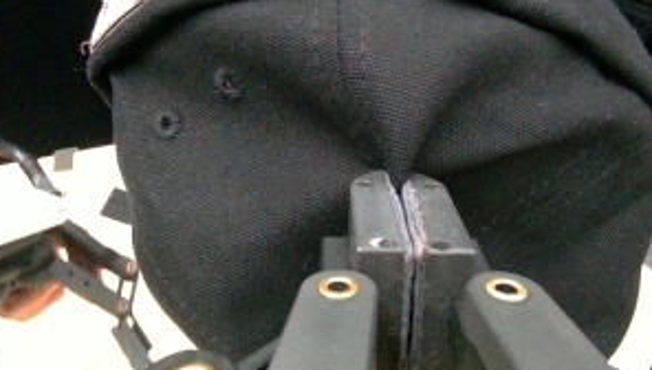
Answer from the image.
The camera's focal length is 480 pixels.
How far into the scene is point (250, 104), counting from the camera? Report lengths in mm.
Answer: 115 mm
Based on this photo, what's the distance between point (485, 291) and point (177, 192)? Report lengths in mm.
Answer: 81 mm
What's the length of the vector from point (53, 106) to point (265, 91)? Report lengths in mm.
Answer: 1166 mm
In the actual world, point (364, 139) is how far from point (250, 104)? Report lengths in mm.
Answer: 29 mm
